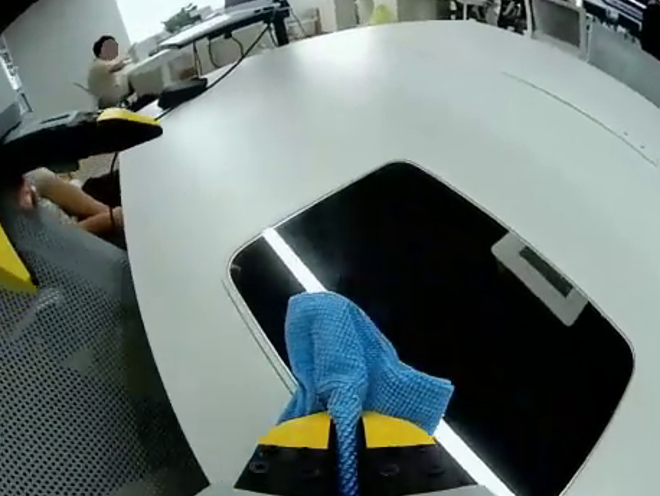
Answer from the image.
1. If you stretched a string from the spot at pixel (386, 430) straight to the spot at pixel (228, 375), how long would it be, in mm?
96 millimetres.
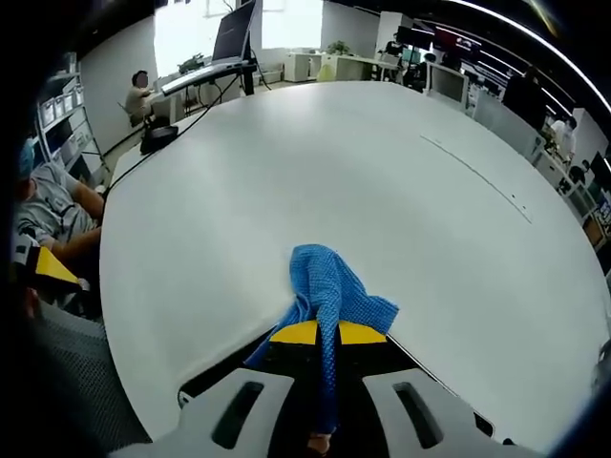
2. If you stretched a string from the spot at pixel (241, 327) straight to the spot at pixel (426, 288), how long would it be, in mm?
151 millimetres.
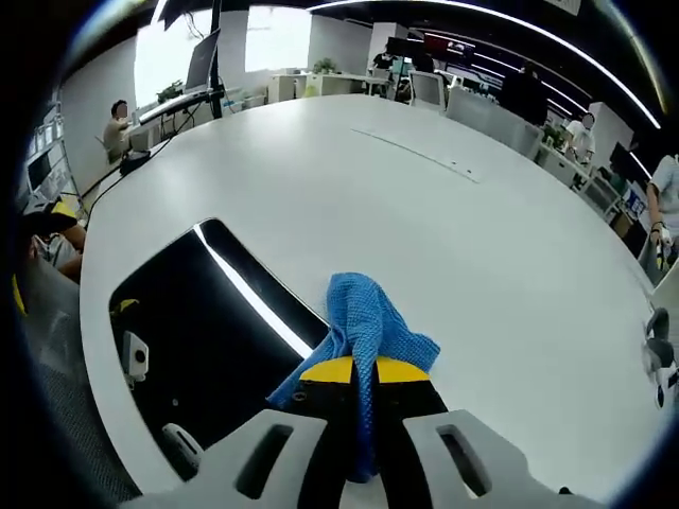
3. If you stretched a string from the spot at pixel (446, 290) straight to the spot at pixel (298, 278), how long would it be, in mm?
120 millimetres.
